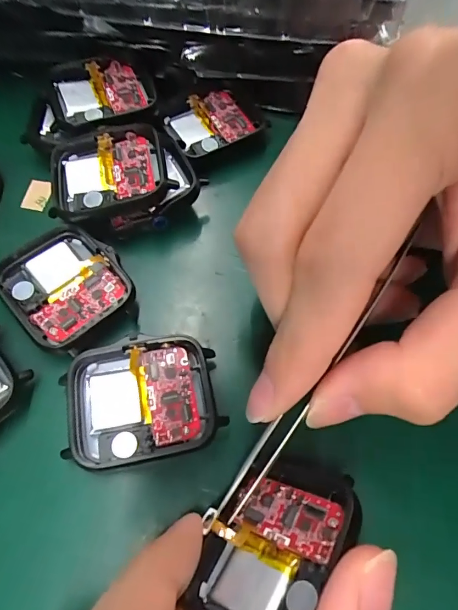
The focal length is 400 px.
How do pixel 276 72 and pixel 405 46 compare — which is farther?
pixel 276 72

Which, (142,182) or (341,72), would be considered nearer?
(341,72)

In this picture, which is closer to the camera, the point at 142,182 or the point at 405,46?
the point at 405,46

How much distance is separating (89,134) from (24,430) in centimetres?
11.2

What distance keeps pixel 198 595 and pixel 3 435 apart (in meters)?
0.077

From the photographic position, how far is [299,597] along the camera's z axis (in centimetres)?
8.8

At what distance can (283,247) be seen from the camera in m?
0.104

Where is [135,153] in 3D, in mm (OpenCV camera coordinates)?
(-36, -59, 156)

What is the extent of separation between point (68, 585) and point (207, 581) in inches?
1.55

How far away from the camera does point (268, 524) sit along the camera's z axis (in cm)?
10.6

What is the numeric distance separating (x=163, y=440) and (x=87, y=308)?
5.2cm

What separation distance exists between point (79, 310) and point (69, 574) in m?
0.078

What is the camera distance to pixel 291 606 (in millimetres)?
87

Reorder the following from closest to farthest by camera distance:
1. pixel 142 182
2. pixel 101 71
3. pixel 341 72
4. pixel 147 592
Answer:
1. pixel 147 592
2. pixel 341 72
3. pixel 142 182
4. pixel 101 71

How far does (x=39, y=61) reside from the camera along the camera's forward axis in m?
0.187

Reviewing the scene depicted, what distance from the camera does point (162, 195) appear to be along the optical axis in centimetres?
15.0

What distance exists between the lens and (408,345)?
0.332 feet

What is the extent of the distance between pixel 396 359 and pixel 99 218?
112 millimetres

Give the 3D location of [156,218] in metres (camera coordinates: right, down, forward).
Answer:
(-0.027, -0.033, 0.152)

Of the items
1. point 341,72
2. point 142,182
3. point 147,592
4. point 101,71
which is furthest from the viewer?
point 101,71

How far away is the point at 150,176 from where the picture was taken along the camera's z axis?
152mm

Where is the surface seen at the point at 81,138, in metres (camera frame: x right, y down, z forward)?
(-0.058, -0.066, 0.159)

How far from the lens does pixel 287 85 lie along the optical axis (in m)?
0.188
